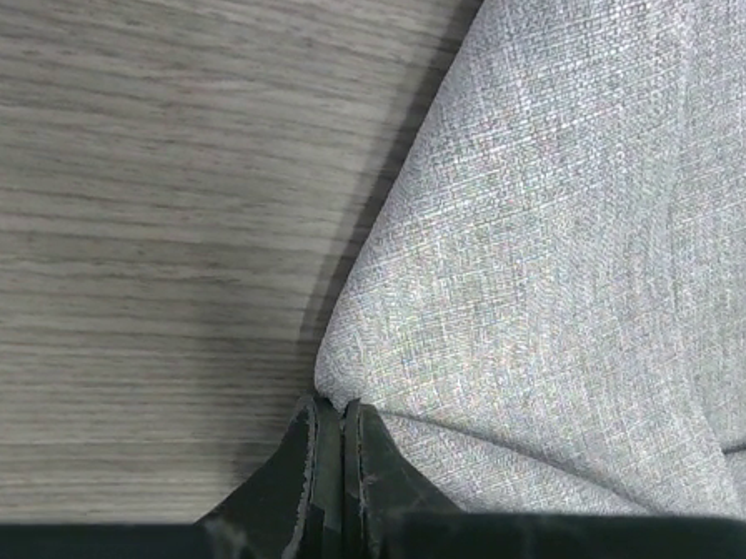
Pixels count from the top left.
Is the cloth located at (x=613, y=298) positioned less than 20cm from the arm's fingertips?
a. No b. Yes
b.
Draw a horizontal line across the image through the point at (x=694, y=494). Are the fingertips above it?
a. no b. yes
b.
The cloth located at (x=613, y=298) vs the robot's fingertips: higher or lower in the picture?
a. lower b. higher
b.
